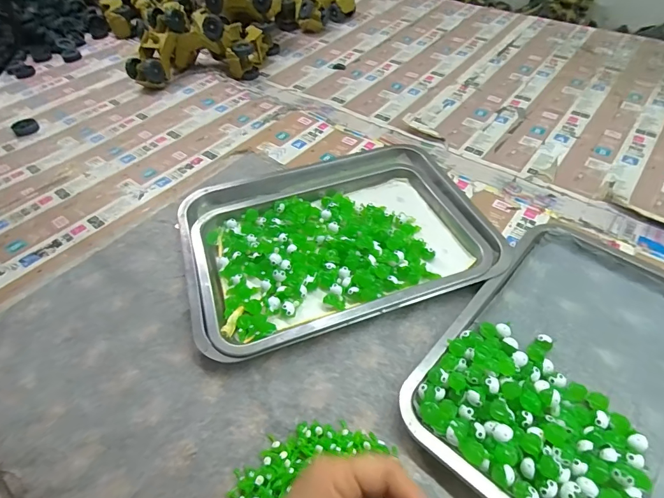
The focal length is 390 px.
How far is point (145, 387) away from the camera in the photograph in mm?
365

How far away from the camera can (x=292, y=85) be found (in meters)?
0.754

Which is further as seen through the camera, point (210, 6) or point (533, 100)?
point (210, 6)

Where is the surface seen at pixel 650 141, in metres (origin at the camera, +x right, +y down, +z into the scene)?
(0.477, -0.162, 0.586)

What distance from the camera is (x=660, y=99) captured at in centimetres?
65.4

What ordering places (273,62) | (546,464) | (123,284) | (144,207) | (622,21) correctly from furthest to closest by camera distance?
(622,21)
(273,62)
(144,207)
(123,284)
(546,464)

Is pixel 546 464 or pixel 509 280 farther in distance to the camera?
pixel 509 280

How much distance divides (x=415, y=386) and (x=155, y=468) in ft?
0.739

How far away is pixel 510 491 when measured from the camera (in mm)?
284

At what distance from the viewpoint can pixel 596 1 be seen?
1.565 meters

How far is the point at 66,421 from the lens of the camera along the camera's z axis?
1.125 ft

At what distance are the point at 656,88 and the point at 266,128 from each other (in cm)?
67.7

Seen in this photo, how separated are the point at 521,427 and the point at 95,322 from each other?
41.7 centimetres

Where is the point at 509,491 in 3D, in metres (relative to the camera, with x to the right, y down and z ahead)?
(0.129, 0.177, 0.285)

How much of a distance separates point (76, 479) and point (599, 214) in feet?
2.019

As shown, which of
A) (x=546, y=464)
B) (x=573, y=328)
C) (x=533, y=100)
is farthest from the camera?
(x=533, y=100)

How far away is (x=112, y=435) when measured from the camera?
336 millimetres

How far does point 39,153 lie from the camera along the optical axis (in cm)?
62.7

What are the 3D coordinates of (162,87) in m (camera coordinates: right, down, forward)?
(-0.322, -0.306, 0.741)

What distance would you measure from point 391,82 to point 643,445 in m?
0.651

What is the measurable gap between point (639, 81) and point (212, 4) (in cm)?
83.3

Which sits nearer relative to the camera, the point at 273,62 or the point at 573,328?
the point at 573,328

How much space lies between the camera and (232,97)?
2.381 feet
